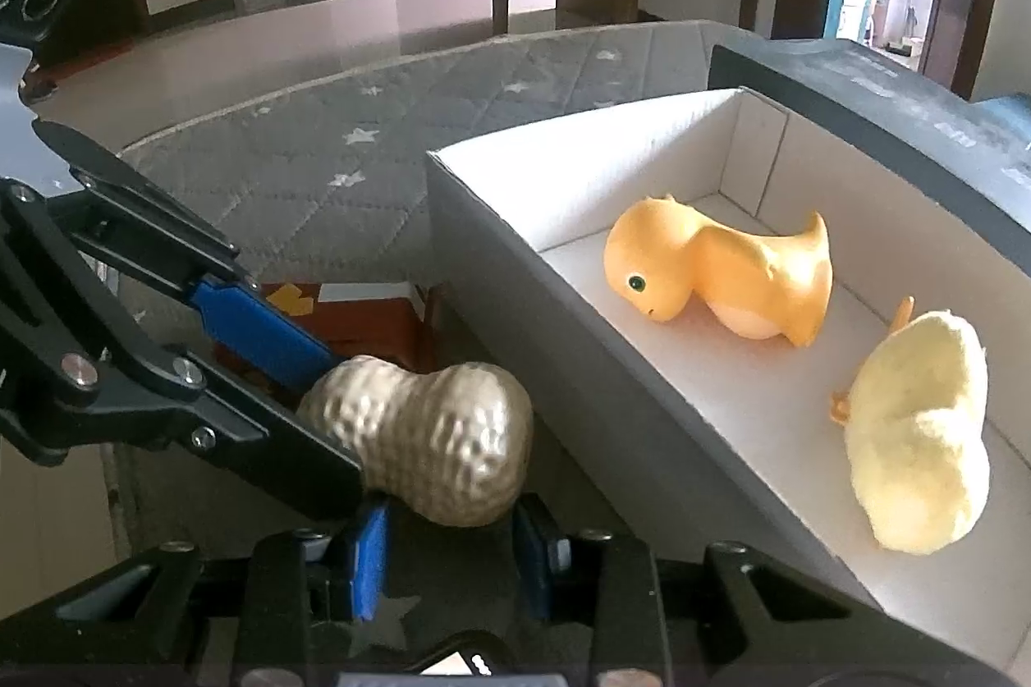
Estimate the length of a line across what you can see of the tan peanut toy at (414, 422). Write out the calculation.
Real span ≈ 3.3 cm
Edge pixels: (410, 509), (417, 373)
Span in pixels = √((417 - 410)² + (509 - 373)²) = 136 px
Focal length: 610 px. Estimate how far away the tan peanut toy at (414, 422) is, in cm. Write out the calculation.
Distance = focal length · real span / span in pixels = 610 · 3.3 / 136 = 14.8 cm
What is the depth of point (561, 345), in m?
0.180
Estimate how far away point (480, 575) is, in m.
0.179
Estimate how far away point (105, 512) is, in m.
0.211
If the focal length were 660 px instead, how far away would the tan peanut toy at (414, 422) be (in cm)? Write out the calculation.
Distance = focal length · real span / span in pixels = 660 · 3.3 / 136 = 16.0 cm
